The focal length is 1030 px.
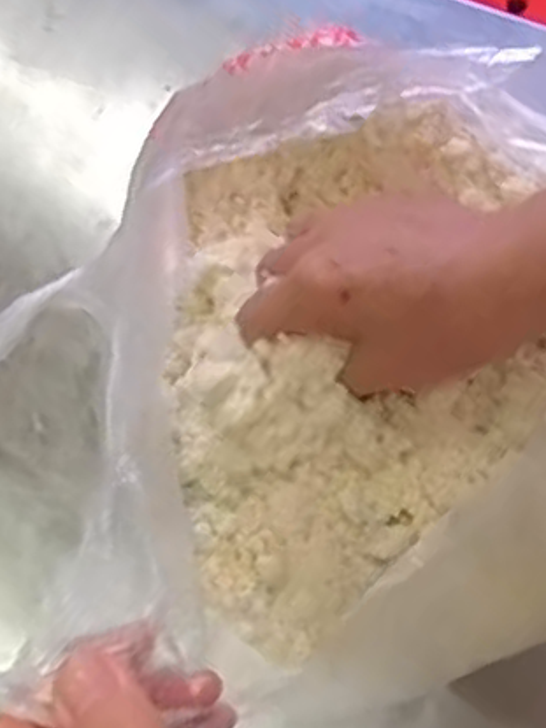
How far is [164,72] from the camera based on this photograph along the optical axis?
758mm

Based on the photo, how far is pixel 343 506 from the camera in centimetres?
43.7

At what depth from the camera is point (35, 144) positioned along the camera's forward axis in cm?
76.1

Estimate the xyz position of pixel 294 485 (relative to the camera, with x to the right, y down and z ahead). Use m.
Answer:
(0.010, 0.050, 0.440)

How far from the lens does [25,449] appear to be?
70.3 cm

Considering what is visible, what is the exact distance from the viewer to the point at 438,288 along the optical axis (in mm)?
365

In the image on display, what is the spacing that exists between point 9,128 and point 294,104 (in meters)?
0.382

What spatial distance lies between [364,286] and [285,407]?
0.232 feet

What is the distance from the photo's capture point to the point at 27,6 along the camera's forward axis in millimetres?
782

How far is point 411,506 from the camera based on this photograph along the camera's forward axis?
44.4 cm

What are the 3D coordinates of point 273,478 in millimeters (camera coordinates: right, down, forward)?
(1, 47, 440)

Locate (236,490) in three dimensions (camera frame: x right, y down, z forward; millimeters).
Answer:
(-14, 52, 447)

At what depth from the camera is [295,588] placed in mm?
442

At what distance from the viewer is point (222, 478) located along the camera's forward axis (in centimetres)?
44.9
